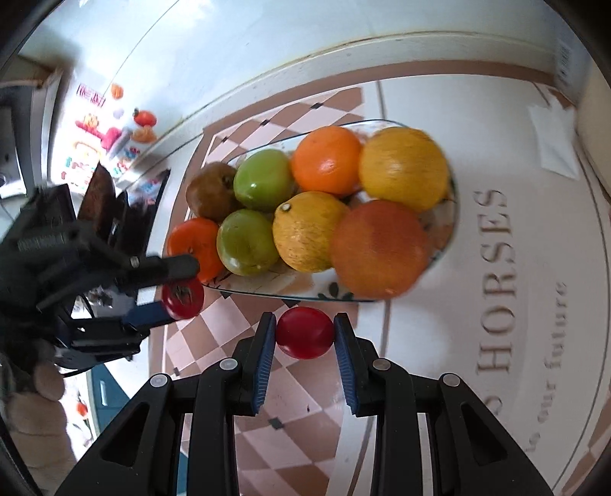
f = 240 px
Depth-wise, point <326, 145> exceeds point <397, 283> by 4.8 cm.
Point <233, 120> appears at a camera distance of 34.1 cm.
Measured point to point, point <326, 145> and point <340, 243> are 8.3 cm apart.
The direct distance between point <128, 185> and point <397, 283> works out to 83.0 cm.
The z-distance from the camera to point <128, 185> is 59.3 cm.
